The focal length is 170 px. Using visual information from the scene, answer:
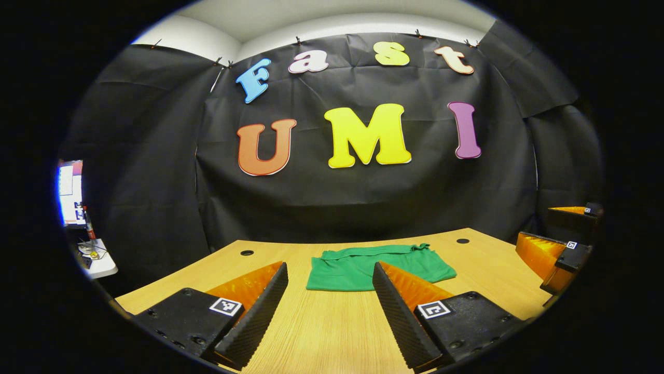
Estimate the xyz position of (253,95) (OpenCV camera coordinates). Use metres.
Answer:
(-0.379, -0.529, 0.631)

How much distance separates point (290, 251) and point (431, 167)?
0.626m

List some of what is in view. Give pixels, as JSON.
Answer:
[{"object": "pale wooden table", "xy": [332, 332]}]

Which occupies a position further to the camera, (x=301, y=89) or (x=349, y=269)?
(x=301, y=89)

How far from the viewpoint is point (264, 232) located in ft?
2.151

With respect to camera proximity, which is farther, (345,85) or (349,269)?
(345,85)

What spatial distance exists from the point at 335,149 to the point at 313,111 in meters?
0.217

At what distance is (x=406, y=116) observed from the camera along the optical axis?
54.6 cm

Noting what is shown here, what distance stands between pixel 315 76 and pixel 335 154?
1.490 ft

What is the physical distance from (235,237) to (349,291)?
0.614 metres

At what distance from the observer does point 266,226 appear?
0.652 meters

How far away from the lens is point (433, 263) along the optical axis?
337 mm

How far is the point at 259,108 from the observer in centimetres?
64.3

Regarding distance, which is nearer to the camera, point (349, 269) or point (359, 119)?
point (349, 269)

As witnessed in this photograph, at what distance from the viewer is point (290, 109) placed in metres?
0.626

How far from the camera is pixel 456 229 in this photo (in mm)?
536

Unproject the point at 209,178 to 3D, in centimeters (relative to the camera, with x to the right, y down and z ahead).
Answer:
(-58.6, -6.0, 65.1)

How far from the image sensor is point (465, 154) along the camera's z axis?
494mm
